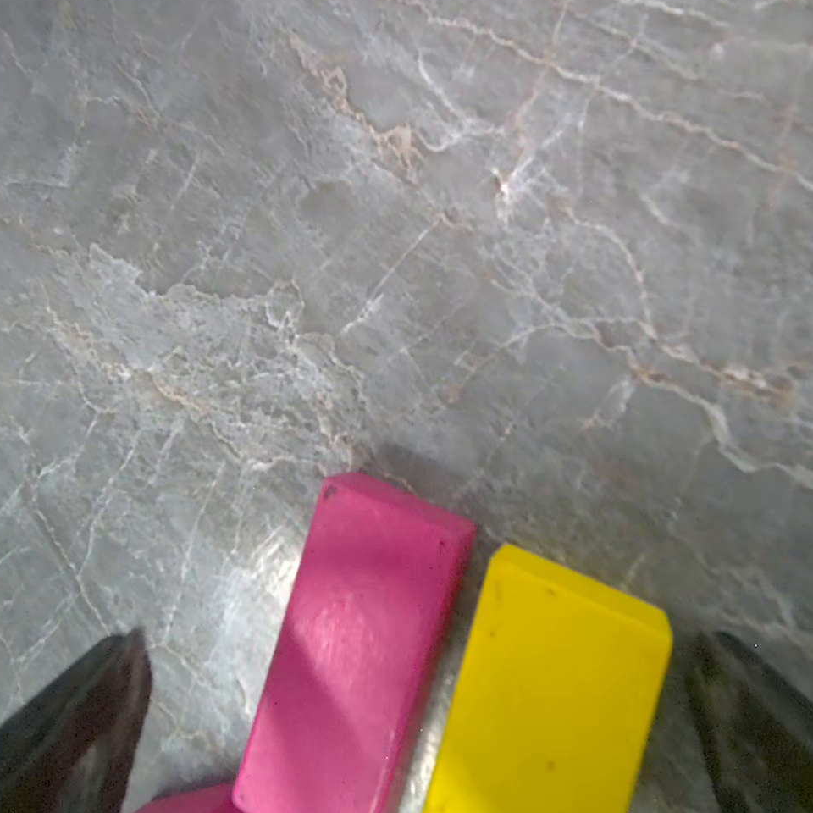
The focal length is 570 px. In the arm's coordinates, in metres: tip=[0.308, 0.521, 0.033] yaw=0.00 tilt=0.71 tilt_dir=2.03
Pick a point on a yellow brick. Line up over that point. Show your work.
Yellow brick: pixel (547, 702)
Where the gripper would land: (435, 649)
Offset right in the picture: about 0.019 m
Offset up in the picture: about -0.005 m
Picture right, in the arm's axes = (cos(yaw), sin(yaw)) = (cos(0.00), sin(0.00)) = (1.000, 0.000)
Picture up, in the arm's axes = (-sin(yaw), cos(yaw)) = (0.000, 1.000)
Move = offset right * picture right + offset up * picture up = 0.019 * (1.000, 0.000) + (-0.005) * (0.000, 1.000) = (0.019, -0.005) m
Target = tip + move = (0.308, 0.521) + (0.019, -0.005) = (0.327, 0.516) m
Length of the move = sqrt(0.019^2 + (-0.005)^2) = 0.01965 m
Lined up already (within 0.02 m)? 0.01965 < 0.02, so yes
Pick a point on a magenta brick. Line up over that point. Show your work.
Magenta brick: pixel (354, 658)
Where the gripper would land: (435, 649)
Offset right in the picture: about -0.016 m
Offset up in the picture: about -0.003 m
Picture right, in the arm's axes = (cos(yaw), sin(yaw)) = (cos(0.00), sin(0.00)) = (1.000, 0.000)
Picture up, in the arm's axes = (-sin(yaw), cos(yaw)) = (0.000, 1.000)
Move = offset right * picture right + offset up * picture up = -0.016 * (1.000, 0.000) + (-0.003) * (0.000, 1.000) = (-0.016, -0.003) m
Target = tip + move = (0.308, 0.521) + (-0.016, -0.003) = (0.292, 0.518) m
Length of the move = sqrt((-0.016)^2 + (-0.003)^2) = 0.016 m
Lined up already (within 0.02 m)? 0.016 < 0.02, so yes
